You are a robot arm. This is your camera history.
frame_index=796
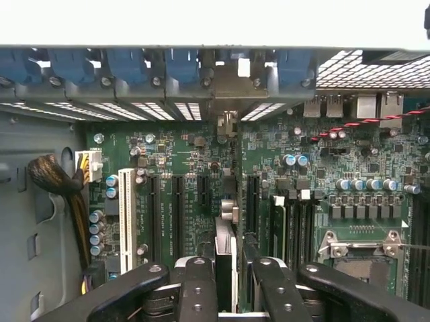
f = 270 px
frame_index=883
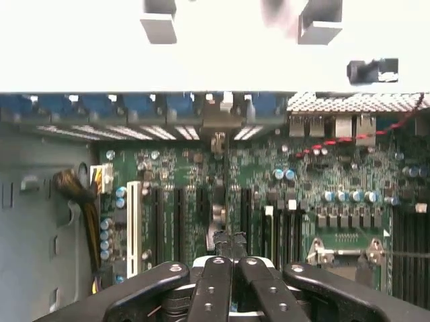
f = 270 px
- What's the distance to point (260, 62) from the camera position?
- 9.6 cm
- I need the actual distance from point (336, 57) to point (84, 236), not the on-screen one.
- 23.2 cm
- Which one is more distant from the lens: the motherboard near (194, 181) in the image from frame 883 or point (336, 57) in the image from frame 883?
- The motherboard near (194, 181) in the image from frame 883
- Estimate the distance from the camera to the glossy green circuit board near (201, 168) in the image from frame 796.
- 21.9 cm
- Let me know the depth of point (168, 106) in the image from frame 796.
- 13.1 cm
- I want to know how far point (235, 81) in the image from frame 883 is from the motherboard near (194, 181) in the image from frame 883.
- 15.9 cm
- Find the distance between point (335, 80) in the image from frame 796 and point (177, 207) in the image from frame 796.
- 14.3 cm
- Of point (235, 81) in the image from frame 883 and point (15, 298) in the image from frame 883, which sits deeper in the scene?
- Point (15, 298) in the image from frame 883
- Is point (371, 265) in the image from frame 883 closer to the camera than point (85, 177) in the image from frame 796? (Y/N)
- N
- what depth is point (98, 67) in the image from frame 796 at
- 10.1 cm
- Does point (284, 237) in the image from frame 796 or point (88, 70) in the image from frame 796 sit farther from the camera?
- Point (284, 237) in the image from frame 796
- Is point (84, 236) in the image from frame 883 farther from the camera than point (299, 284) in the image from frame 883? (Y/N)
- Y
